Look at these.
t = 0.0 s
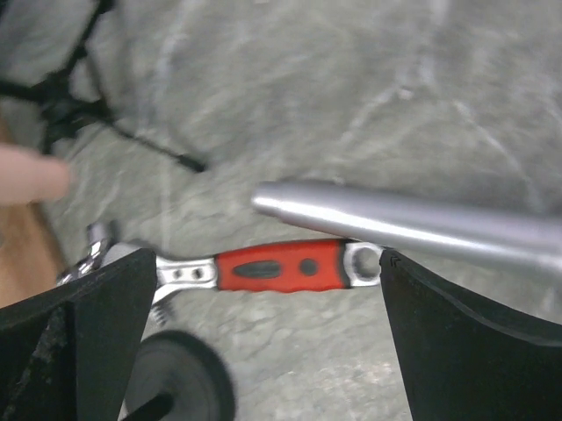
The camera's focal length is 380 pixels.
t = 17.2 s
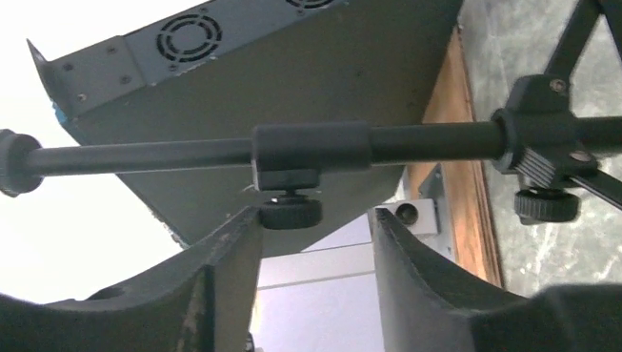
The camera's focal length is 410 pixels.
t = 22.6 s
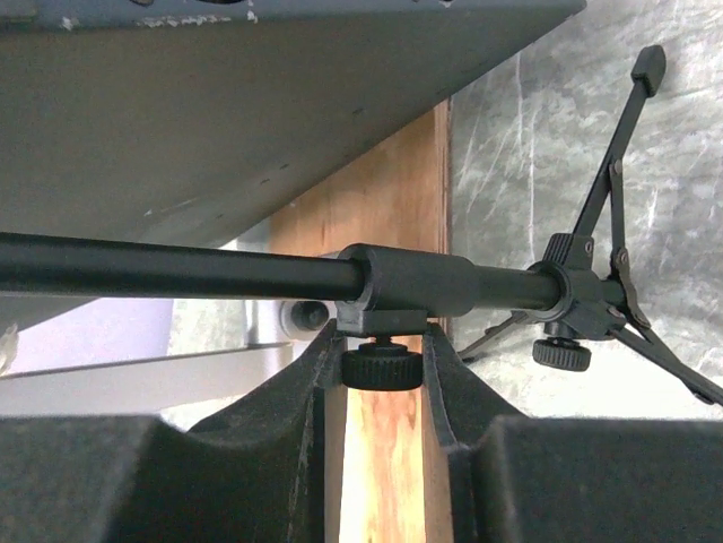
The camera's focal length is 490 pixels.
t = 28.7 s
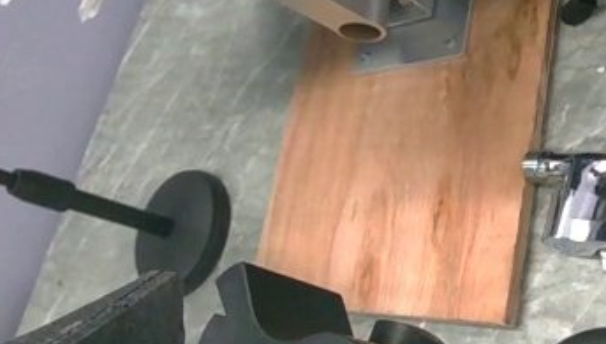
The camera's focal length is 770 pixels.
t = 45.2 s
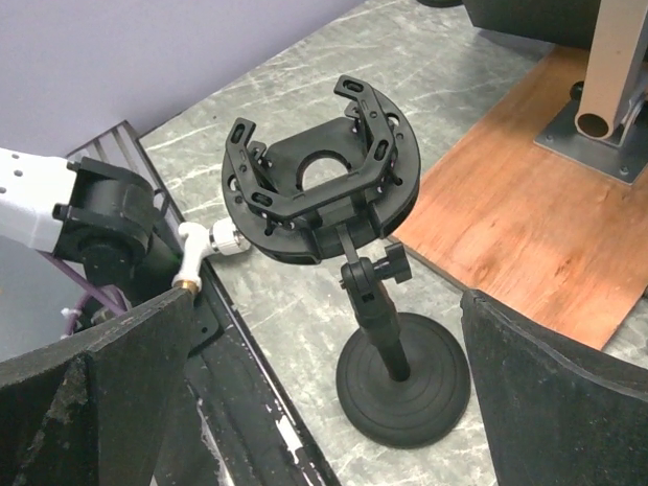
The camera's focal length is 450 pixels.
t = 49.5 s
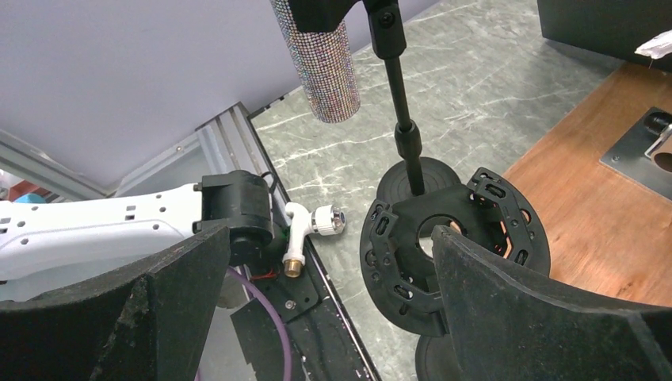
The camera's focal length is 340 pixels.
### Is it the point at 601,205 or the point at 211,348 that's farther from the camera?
The point at 211,348

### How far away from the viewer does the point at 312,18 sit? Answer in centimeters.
About 19.4 cm

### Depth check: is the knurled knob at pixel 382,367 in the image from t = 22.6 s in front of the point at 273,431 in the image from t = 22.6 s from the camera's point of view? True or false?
False

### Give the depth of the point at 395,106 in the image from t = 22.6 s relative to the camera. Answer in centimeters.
About 25.3 cm

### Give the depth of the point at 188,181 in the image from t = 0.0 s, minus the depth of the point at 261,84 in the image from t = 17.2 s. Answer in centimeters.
5.3 cm

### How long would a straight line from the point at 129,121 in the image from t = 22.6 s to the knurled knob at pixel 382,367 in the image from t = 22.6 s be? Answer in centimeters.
About 8.5 cm

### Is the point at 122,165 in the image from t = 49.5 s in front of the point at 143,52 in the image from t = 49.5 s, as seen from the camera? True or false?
False

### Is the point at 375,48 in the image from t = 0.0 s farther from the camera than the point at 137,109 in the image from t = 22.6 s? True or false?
True

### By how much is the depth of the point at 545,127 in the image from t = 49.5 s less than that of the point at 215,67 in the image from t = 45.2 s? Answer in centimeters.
23.6 cm

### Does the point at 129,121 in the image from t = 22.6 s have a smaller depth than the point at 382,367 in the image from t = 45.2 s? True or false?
True

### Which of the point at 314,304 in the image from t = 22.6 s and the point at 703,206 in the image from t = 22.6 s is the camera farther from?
The point at 314,304 in the image from t = 22.6 s

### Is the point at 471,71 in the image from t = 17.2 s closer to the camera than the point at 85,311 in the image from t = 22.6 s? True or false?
True

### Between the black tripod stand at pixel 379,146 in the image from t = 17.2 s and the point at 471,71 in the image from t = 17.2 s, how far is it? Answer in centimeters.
About 25.1 cm

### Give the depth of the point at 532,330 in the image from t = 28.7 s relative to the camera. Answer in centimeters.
About 41.1 cm

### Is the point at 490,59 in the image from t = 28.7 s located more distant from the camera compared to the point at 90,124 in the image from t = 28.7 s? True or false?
False

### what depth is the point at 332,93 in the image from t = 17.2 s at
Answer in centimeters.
About 32.5 cm

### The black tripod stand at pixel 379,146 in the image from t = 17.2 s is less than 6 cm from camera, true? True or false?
False

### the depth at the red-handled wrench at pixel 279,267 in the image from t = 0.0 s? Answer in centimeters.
About 27.3 cm

